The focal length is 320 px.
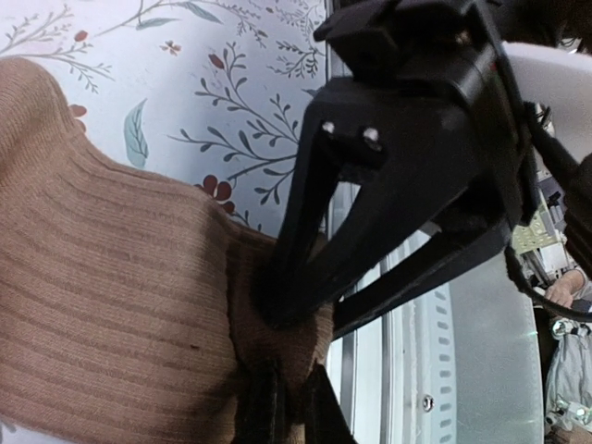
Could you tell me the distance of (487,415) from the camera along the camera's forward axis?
199 mm

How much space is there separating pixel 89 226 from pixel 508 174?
0.12 metres

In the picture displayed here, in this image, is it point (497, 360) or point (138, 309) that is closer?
point (138, 309)

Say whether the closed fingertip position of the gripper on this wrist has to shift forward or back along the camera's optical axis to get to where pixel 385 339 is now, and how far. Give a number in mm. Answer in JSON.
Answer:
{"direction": "forward", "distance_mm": 55}

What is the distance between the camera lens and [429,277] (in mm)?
89

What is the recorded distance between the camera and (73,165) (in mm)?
78

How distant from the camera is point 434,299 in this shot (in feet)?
0.64

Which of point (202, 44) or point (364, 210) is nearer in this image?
point (364, 210)

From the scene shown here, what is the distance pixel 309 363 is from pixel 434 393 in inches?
5.06

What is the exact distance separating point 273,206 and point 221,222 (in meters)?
0.04

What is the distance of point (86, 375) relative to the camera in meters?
0.06

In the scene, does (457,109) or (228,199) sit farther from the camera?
(228,199)

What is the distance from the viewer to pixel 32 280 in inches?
2.41

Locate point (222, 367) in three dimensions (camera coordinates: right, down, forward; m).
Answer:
(-0.021, 0.044, 0.084)

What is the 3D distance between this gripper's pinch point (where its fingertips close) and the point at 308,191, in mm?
60

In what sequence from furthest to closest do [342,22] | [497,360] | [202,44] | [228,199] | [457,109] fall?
1. [497,360]
2. [202,44]
3. [228,199]
4. [342,22]
5. [457,109]

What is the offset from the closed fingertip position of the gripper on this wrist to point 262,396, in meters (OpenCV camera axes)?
(-0.008, -0.006, -0.022)

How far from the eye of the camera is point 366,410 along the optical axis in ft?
0.41

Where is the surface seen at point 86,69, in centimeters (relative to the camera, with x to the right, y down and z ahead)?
(-8.1, -5.8, 9.7)

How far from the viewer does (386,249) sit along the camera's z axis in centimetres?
7.7

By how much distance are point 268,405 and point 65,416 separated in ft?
0.18

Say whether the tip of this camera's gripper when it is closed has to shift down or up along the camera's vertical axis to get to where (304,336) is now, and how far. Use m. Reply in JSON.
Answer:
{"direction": "up", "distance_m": 0.017}

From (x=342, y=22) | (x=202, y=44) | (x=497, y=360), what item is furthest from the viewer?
(x=497, y=360)

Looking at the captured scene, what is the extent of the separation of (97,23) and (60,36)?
0.02 meters

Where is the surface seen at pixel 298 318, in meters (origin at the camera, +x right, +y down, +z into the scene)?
(0.002, 0.029, 0.089)

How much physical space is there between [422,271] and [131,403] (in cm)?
8.9

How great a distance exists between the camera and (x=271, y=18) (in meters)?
0.20
